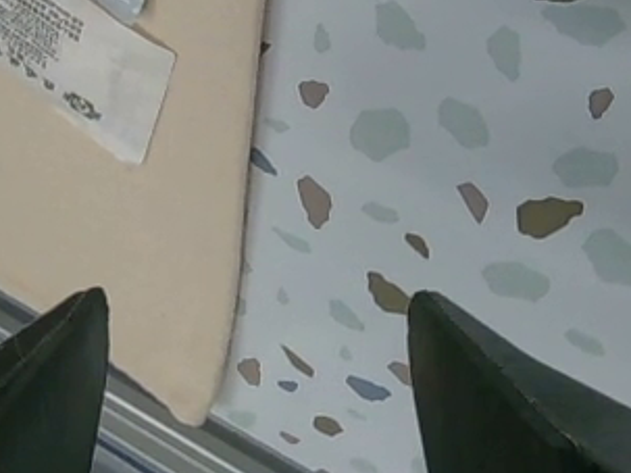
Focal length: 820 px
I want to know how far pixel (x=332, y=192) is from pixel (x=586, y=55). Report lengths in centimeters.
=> 9 centimeters
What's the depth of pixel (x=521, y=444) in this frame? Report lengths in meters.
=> 0.09 meters
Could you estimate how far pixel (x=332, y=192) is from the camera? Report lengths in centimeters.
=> 26 centimeters
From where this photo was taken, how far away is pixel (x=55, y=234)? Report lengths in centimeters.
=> 35 centimeters
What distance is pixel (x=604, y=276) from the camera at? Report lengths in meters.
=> 0.22 meters
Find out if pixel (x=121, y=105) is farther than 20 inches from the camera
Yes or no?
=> no
